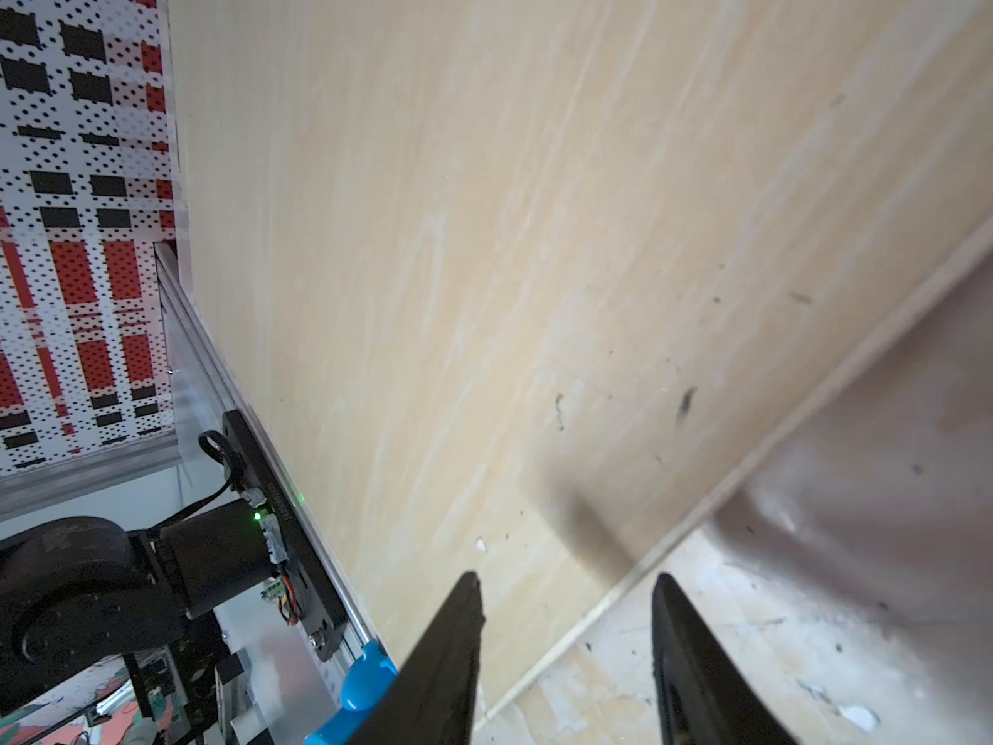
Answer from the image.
> I need the distance between the fingertips and the wooden board near (x=564, y=228). In metres, please.
0.078
